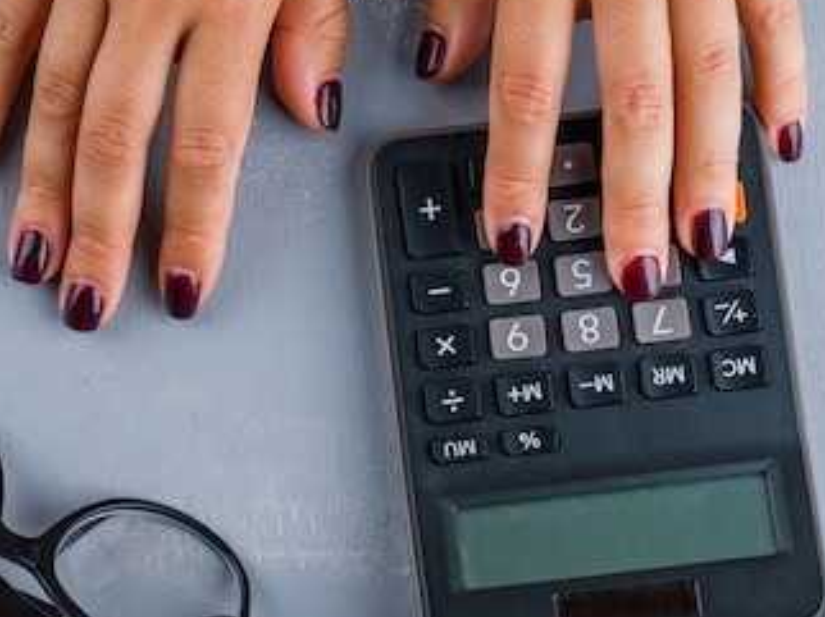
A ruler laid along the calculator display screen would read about 8 centimeters.
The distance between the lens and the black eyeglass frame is 66 centimeters.
